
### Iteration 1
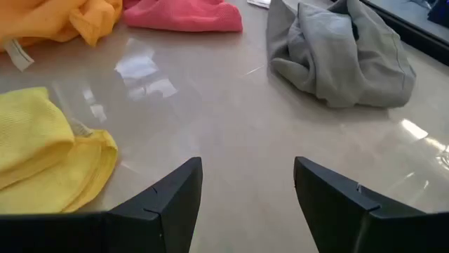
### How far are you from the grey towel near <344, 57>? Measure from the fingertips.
~0.183 m

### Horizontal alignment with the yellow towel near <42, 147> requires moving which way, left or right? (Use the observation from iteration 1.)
left


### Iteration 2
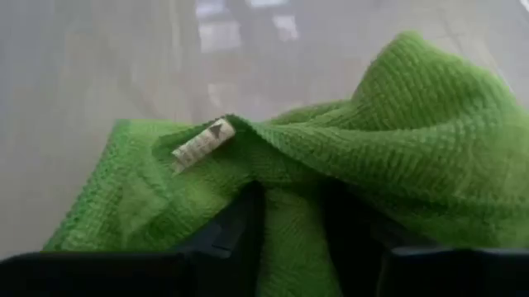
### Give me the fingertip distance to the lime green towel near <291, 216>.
~0.017 m

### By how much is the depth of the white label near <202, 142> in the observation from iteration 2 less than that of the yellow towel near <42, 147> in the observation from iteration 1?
0.072 m

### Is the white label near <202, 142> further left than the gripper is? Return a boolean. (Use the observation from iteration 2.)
true

